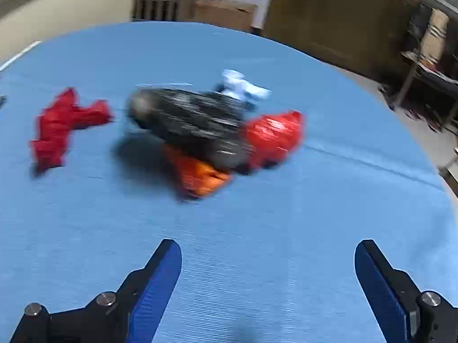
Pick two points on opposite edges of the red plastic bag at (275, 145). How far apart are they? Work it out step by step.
Real size ≈ 5.3 cm
Edges: (272, 114), (278, 164)
Apparent size = √((278 - 272)² + (164 - 114)²) = 50 px
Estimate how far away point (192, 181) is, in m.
0.23
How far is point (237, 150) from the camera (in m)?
0.24
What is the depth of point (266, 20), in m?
2.25
